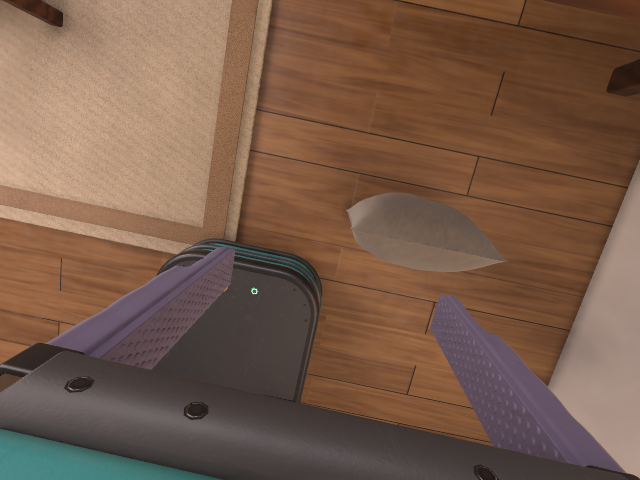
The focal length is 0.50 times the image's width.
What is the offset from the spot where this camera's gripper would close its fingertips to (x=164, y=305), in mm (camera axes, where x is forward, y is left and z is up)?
(-83, 67, 6)

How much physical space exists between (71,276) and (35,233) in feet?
0.64

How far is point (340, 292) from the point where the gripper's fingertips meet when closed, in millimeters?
1000

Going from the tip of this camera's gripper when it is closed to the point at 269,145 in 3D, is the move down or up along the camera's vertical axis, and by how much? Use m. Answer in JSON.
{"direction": "up", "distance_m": 0.346}

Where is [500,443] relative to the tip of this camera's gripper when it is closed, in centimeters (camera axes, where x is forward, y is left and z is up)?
(-8.9, -5.6, -4.2)

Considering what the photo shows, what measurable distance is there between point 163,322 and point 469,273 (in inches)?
46.86

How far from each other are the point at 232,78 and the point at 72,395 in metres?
1.13

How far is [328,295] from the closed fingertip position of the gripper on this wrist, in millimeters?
1005

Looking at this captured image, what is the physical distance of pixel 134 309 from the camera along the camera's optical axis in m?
0.12

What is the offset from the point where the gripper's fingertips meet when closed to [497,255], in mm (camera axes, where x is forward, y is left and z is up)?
(563, -407, -6)

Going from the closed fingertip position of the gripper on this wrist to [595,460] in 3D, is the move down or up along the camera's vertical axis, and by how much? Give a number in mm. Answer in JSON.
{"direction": "down", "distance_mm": 29}

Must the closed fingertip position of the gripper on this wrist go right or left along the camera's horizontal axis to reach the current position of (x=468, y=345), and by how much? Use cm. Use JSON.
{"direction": "right", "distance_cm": 6.1}

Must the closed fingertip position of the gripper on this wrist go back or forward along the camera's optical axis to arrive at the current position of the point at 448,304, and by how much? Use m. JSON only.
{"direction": "back", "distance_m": 0.019}

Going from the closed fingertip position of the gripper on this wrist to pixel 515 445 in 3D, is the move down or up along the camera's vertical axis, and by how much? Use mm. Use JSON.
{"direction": "down", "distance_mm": 37}

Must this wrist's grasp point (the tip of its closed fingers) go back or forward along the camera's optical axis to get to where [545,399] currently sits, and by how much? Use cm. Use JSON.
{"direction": "back", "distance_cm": 9.3}

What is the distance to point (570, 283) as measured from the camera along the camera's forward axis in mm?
1148

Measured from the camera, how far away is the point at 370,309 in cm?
120.0

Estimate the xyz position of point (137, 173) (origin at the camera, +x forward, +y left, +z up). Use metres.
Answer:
(1.114, 0.619, 0.226)

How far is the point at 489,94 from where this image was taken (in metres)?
1.03

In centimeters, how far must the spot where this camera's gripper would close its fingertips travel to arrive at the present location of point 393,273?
99.9
